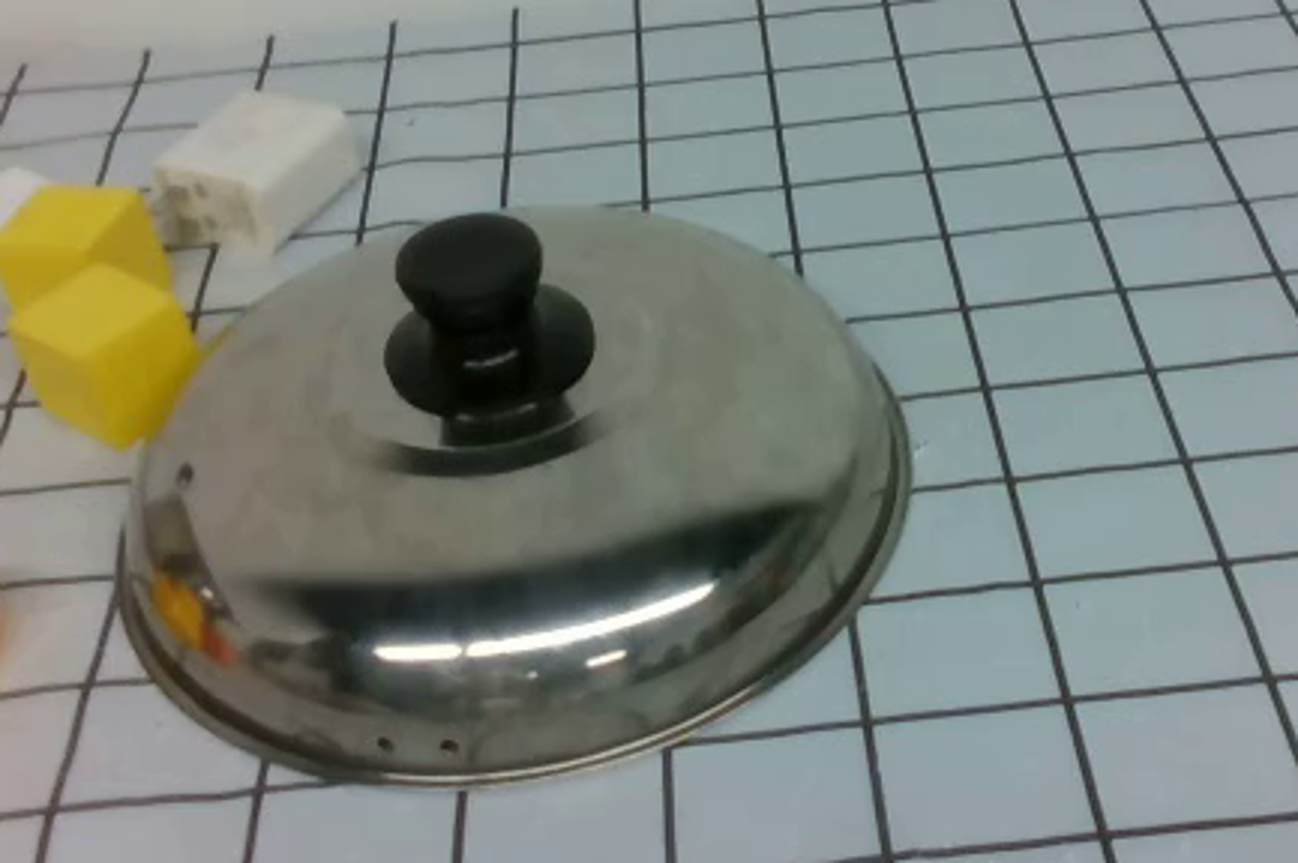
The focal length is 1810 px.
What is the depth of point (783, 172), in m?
0.626
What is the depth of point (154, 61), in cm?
71.9
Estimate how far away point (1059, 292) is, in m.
0.564
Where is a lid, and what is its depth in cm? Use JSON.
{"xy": [514, 492], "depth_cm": 44.6}
